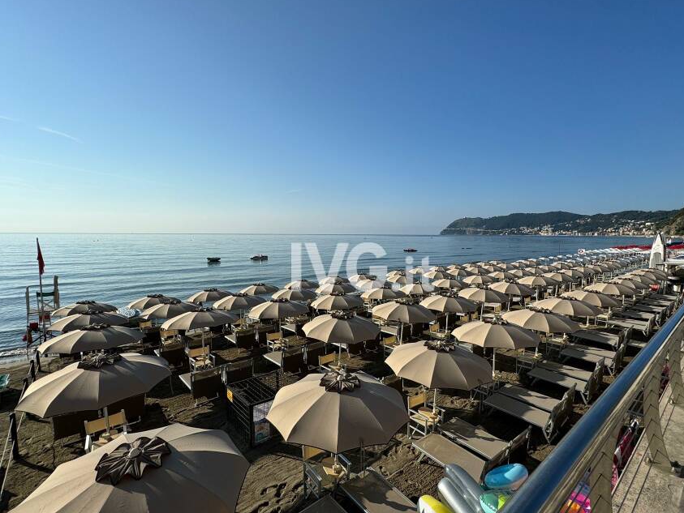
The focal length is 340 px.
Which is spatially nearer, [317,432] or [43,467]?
[317,432]

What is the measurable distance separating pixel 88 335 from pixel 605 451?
39.4 ft

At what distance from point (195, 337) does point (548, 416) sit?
494 inches

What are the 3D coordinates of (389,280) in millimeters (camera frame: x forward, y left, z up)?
(21281, -3106, -1587)

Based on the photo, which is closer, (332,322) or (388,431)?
(388,431)

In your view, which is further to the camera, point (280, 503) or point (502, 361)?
point (502, 361)

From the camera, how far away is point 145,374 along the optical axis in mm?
7169

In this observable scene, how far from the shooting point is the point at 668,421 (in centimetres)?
305

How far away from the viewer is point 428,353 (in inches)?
283

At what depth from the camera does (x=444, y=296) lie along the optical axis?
13320mm

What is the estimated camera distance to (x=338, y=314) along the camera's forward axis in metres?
10.6

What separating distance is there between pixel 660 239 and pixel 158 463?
35845 mm

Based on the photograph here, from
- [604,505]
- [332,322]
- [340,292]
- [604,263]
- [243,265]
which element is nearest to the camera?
[604,505]

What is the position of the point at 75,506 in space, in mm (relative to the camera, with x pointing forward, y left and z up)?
(3218, 2428, -2312)

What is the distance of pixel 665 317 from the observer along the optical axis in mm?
13954

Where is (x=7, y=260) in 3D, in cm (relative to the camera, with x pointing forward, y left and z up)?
(6612, 6042, -111)

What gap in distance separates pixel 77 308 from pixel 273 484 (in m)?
12.3

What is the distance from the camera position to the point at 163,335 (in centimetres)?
1319

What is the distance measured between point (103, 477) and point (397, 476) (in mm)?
4716

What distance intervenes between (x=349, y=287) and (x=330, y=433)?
14.0 metres

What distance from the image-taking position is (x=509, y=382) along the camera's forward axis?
979 cm

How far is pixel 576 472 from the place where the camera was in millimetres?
1044

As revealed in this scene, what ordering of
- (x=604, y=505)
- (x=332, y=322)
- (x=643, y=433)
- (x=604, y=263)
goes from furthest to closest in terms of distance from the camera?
(x=604, y=263), (x=332, y=322), (x=643, y=433), (x=604, y=505)
